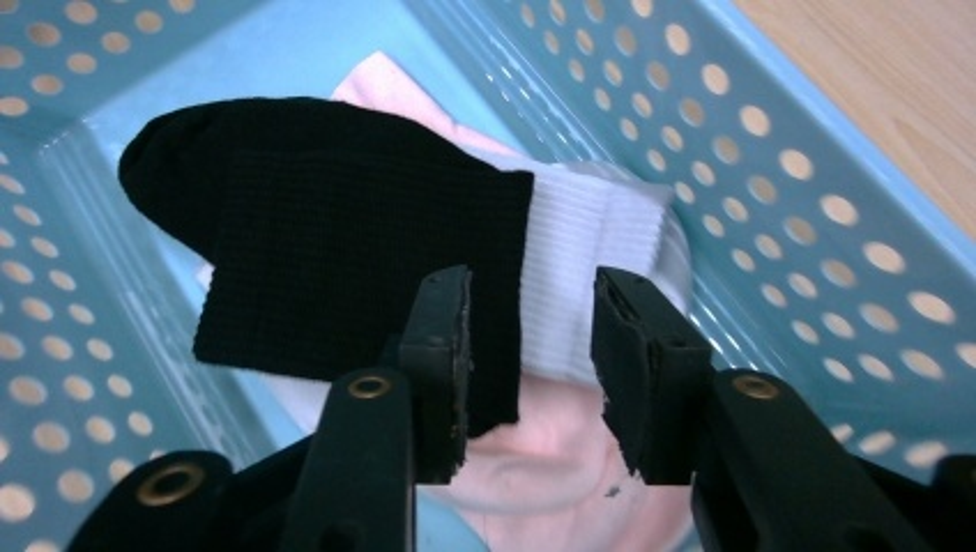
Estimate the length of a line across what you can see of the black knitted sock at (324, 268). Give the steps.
Actual span ≈ 9.4 cm
Edge pixels: (295, 374), (368, 110)
Span in the image = √((368 − 295)² + (374 − 110)²) = 274 px
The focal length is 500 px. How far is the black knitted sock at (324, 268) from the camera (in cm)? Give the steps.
Distance from the camera = focal length × actual span / span in the image = 500 × 9.4 / 274 = 17.2 cm
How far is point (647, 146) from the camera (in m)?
0.17
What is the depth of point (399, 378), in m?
0.07
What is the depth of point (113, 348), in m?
0.17
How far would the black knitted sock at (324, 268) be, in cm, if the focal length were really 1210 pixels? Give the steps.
Distance from the camera = focal length × actual span / span in the image = 1210 × 9.4 / 274 = 41.5 cm
